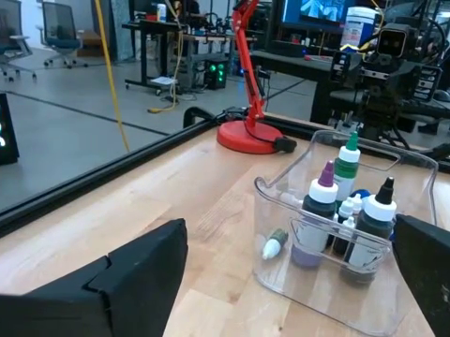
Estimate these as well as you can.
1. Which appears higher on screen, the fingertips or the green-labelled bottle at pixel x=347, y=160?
The green-labelled bottle at pixel x=347, y=160.
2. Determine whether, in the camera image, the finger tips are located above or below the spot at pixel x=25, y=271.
Above.
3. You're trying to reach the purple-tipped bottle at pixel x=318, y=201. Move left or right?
Right.
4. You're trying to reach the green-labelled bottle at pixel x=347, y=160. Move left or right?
Right.
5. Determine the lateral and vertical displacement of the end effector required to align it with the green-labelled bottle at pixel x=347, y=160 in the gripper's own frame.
Right by 10.4 cm, then down by 6.7 cm.
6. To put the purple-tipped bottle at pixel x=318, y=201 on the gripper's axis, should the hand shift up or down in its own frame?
Down.
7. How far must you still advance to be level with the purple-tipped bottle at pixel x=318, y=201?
16.9 cm.
